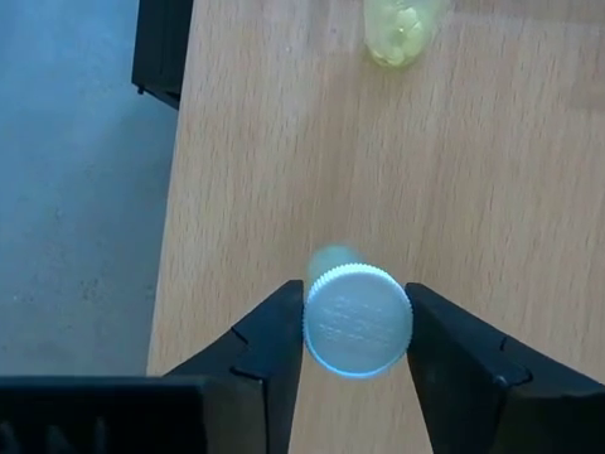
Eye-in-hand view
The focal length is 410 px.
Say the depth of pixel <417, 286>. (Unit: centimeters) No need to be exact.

The depth is 10 cm.

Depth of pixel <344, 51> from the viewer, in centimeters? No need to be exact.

I'd say 16 cm.

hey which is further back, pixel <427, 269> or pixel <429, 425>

I think pixel <427, 269>.

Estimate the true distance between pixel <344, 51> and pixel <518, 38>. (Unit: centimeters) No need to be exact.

My estimate is 6 cm.

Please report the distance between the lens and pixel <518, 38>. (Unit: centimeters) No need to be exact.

I'd say 15 cm.

